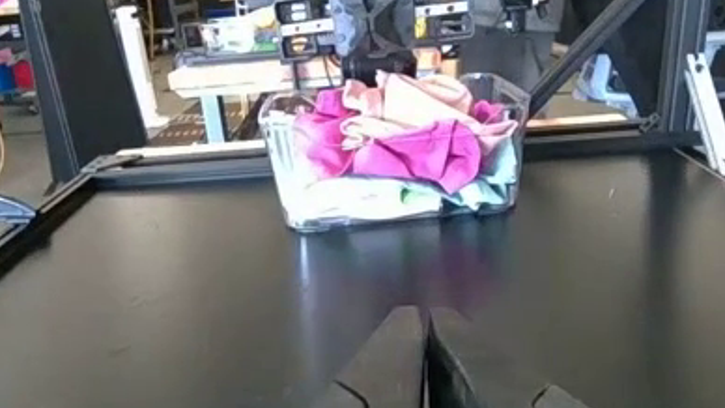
1. Work out how far the spot at pixel <144, 378> is from the camera's viewpoint. Answer in centimeters.
38.7 centimetres
2. When you look at this picture and think about how far things are from the camera, which would you say is nearer, the spot at pixel <608, 124> or the spot at pixel <292, 221>?
the spot at pixel <292, 221>
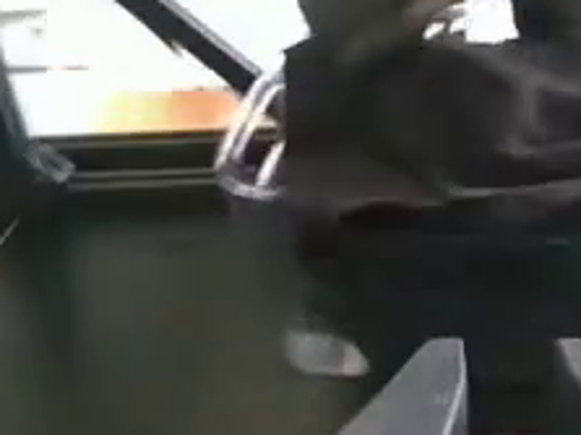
3. Work out how far the spot at pixel <540, 269> is from the camera's viewpoint. Answer in centimeters.
27.4 centimetres
4. When you look at this picture and think about how far things are from the camera, which would you say is nearer, the spot at pixel <379, 108> or the spot at pixel <102, 212>?
the spot at pixel <379, 108>
